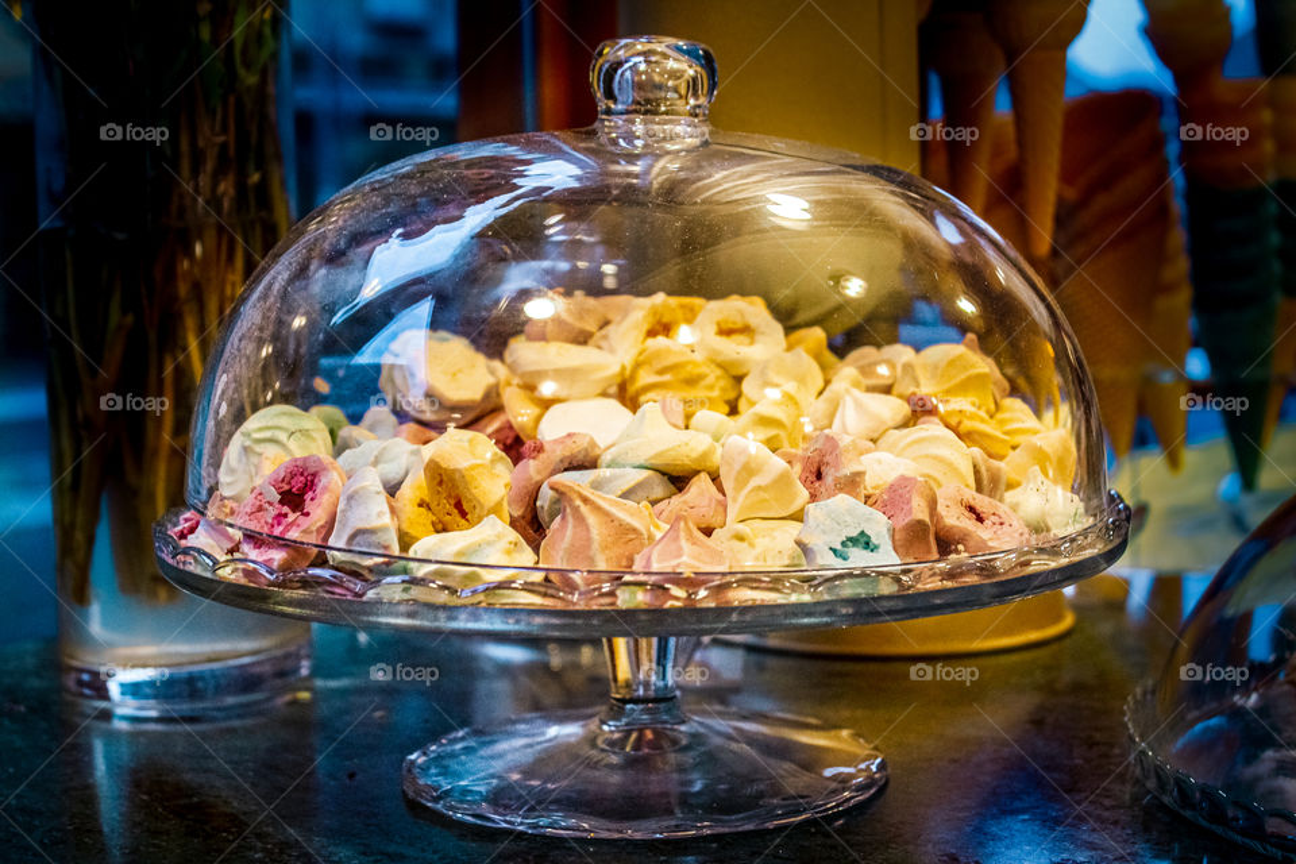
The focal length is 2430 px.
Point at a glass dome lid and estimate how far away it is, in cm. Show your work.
Pixel: (641, 361)
Edge pixels: (209, 361), (1080, 361)
Size in the image = 1080 - 209 = 871 px
Physical size ≈ 28.8 cm
Depth = focal length · physical size / size in the image = 2430 · 28.8 / 871 = 80.3 cm
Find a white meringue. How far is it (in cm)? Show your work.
Pixel: (606, 486)
Edge pixels: (536, 497), (670, 481)
Size in the image = √((670 - 536)² + (497 - 481)²) = 135 px
Physical size ≈ 4.2 cm
Depth = focal length · physical size / size in the image = 2430 · 4.2 / 135 = 75.6 cm
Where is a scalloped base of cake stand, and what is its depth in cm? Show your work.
Pixel: (647, 775)
Edge pixels: (404, 779), (886, 771)
Size in the image = √((886 - 404)² + (779 - 771)²) = 482 px
Physical size ≈ 16.5 cm
Depth = focal length · physical size / size in the image = 2430 · 16.5 / 482 = 83.2 cm
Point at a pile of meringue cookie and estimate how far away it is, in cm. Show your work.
Pixel: (645, 454)
Edge pixels: (220, 474), (1071, 440)
Size in the image = √((1071 - 220)² + (474 - 440)²) = 852 px
Physical size ≈ 27.1 cm
Depth = focal length · physical size / size in the image = 2430 · 27.1 / 852 = 77.3 cm
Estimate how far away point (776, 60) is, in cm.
104.6
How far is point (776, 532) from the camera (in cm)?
73.2
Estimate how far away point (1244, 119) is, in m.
1.044
